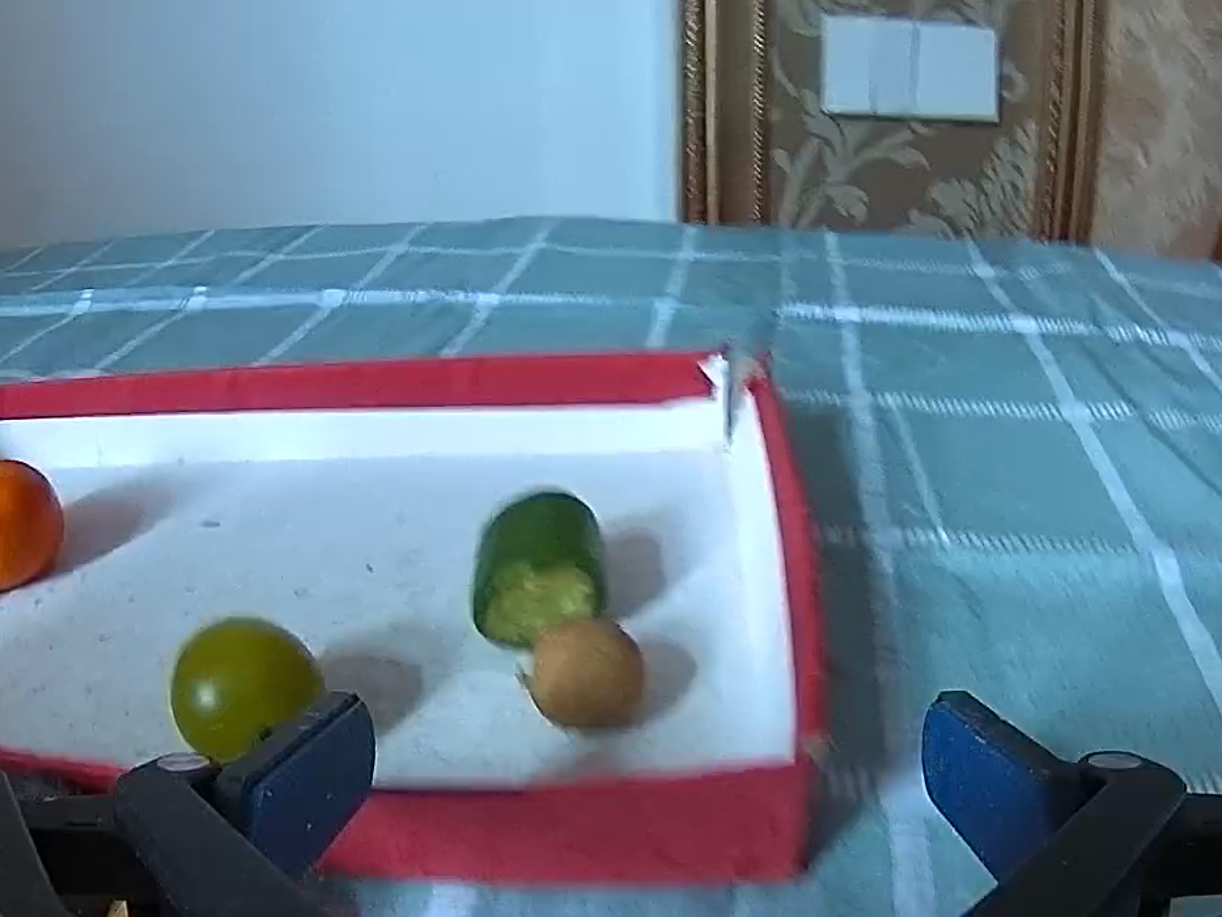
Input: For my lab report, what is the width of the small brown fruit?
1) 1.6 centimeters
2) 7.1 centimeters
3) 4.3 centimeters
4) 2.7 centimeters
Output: 4
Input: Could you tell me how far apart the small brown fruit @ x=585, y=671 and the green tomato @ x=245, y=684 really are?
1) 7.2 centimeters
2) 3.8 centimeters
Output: 1
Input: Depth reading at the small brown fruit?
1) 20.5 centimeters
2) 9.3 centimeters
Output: 1
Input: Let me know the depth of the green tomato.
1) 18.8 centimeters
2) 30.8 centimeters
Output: 1
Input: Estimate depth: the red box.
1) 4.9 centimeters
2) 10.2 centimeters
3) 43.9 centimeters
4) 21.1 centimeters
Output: 4
